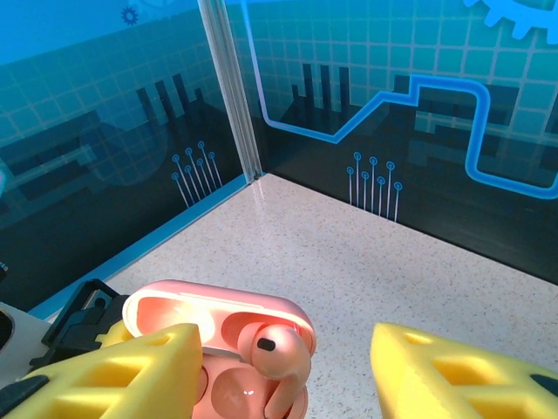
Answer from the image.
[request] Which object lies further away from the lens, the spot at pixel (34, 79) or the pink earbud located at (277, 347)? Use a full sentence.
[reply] Comparing how far the spot at pixel (34, 79) and the pink earbud located at (277, 347) are from the camera, the farther is the spot at pixel (34, 79).
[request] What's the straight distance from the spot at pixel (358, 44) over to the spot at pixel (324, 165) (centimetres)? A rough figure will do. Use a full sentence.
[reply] The distance separating the spot at pixel (358, 44) and the spot at pixel (324, 165) is roughly 27 centimetres.
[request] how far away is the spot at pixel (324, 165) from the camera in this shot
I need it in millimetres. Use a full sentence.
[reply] The estimated depth of the spot at pixel (324, 165) from the camera is 771 millimetres.
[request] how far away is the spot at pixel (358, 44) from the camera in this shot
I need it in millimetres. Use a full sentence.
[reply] The camera sees the spot at pixel (358, 44) at a depth of 558 millimetres.
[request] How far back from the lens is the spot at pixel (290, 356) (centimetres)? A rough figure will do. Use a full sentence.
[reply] In this image, the depth of the spot at pixel (290, 356) is roughly 10 centimetres.
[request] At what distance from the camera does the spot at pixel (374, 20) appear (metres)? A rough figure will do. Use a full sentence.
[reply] The range from the camera to the spot at pixel (374, 20) is 0.52 metres.
